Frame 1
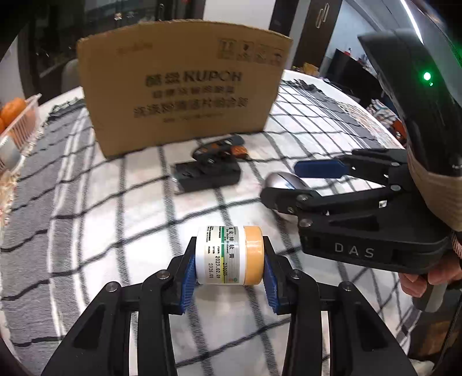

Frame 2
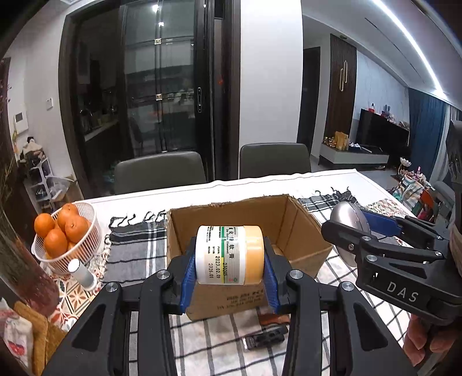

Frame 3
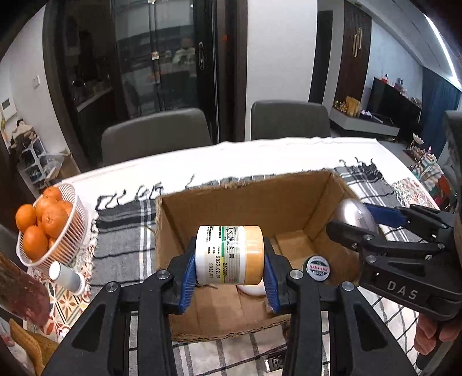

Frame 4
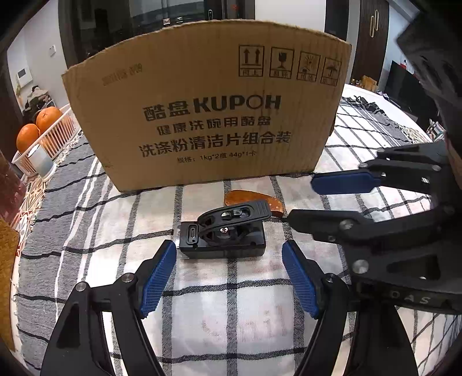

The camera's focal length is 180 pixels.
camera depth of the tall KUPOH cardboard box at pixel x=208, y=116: 122 mm
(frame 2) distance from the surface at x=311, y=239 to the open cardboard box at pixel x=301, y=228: 37 mm
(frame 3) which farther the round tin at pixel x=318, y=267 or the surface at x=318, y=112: the surface at x=318, y=112
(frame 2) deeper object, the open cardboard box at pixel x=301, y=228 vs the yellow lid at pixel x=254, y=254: the open cardboard box
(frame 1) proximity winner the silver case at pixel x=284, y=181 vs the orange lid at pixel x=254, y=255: the orange lid
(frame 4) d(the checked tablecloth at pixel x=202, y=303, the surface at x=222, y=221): 67 mm
